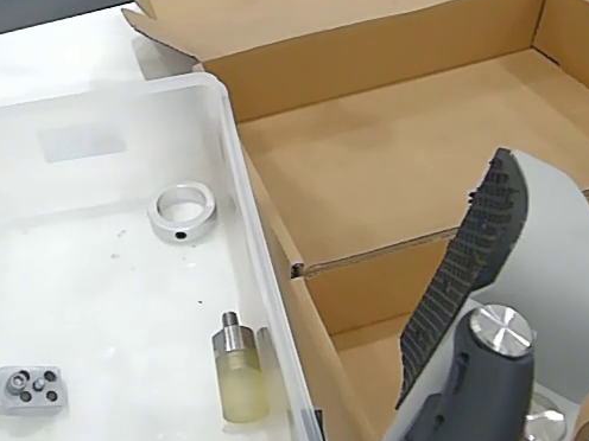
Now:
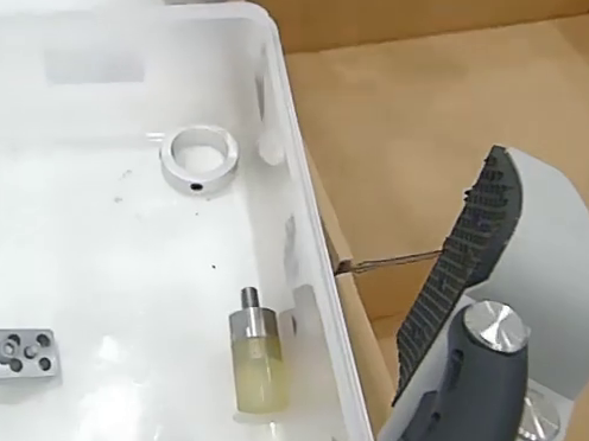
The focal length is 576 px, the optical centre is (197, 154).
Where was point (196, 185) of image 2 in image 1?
[180, 233]
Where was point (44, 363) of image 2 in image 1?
[51, 395]
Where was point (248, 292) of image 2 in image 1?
[228, 315]
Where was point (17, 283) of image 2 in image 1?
[28, 335]
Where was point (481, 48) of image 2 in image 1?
[433, 89]
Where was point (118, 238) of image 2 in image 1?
[114, 288]
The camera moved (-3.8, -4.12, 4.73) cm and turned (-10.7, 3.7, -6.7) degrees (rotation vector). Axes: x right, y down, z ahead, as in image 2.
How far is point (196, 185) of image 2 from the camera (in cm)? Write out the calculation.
In image 1: (180, 233)
Lens distortion: small
Corrected for the turn = (180, 233) rotated by (10.7, -3.7, 6.7) degrees = (140, 121)
Shift in y = 121 - 185 = -64 px
Pixels from centre = 121 - 154 = -33 px
Depth = (focal length × move down - pixels from centre × move ahead) / shift = (576 × (-4.12) - (-33) × 4.73) / (-64) = (-2373.12 - (-156.09)) / (-64) = -2217.03 / (-64) = 34.6 cm
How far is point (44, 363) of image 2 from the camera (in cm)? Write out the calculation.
In image 1: (51, 395)
Lens distortion: small
Corrected for the turn = (51, 395) rotated by (10.7, -3.7, 6.7) degrees = (0, 260)
Shift in y = 260 - 363 = -103 px
Pixels from centre = 260 - 154 = 106 px
Depth = (focal length × move down - pixels from centre × move ahead) / shift = (576 × (-4.12) - 106 × 4.73) / (-103) = (-2373.12 - 501.38) / (-103) = -2874.5 / (-103) = 27.9 cm
